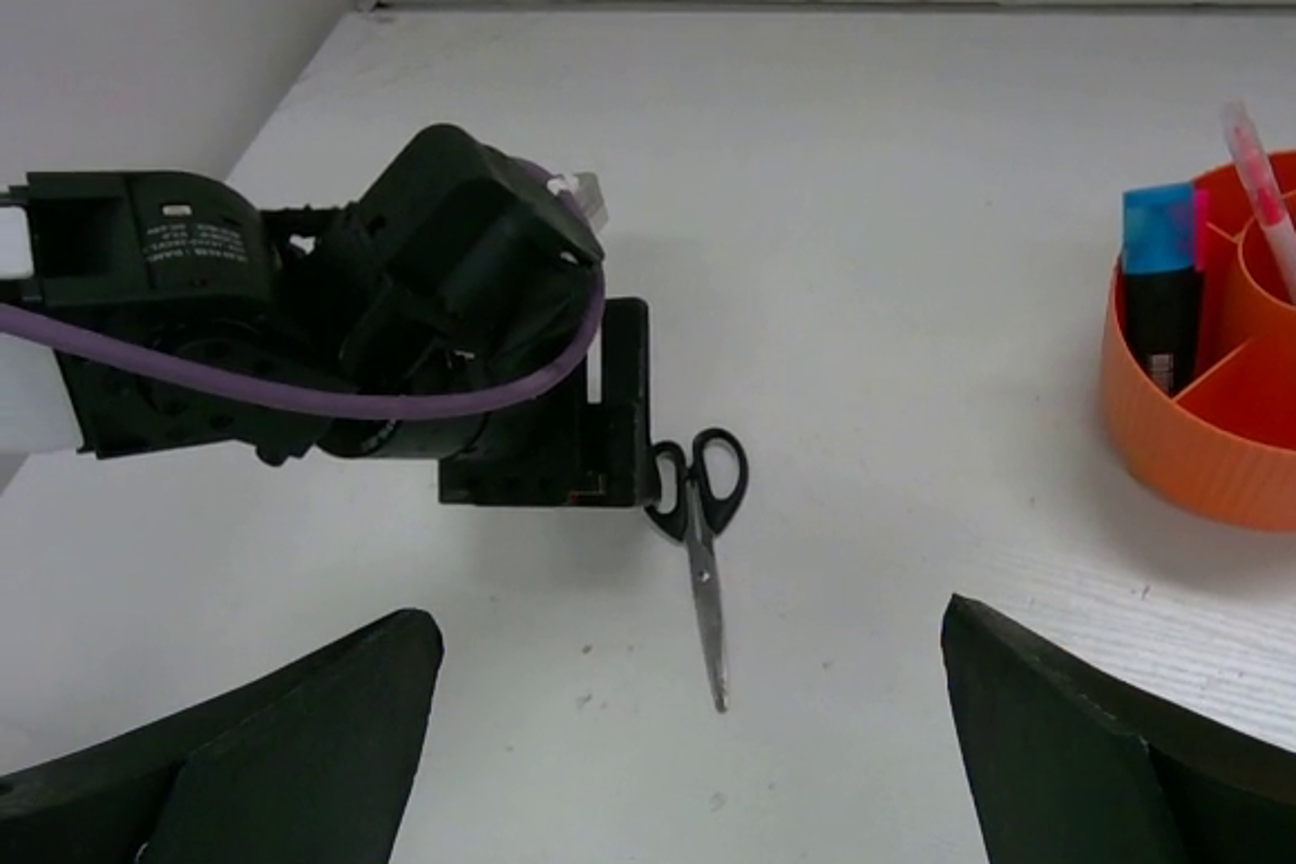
From where the picture was taken, the scissors is about 480 millimeters away.
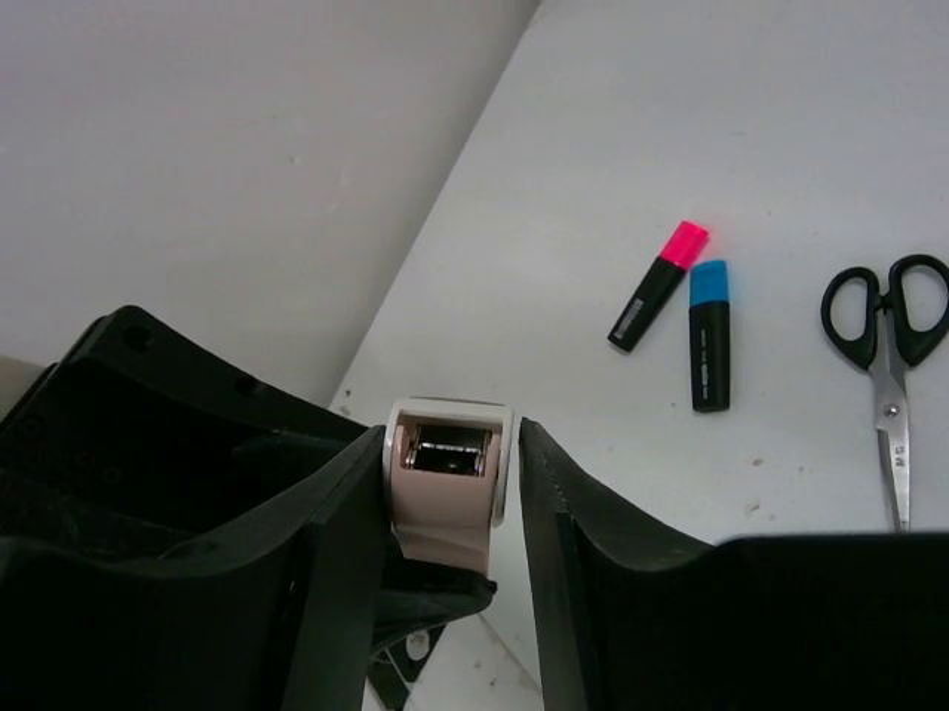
From where the picture was taken, the blue-capped highlighter is about 385 millimeters away.
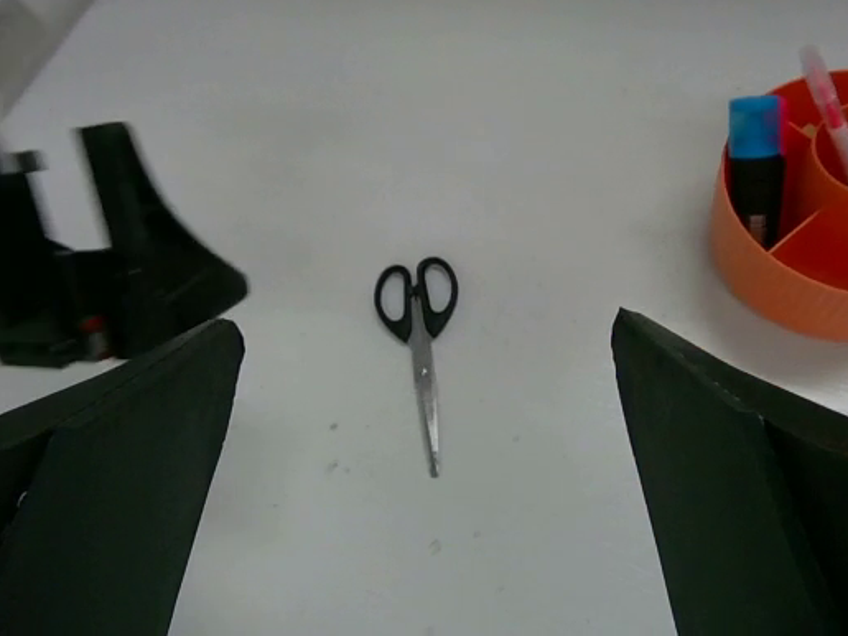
From where the picture was taken, the scissors is about 474 millimeters away.
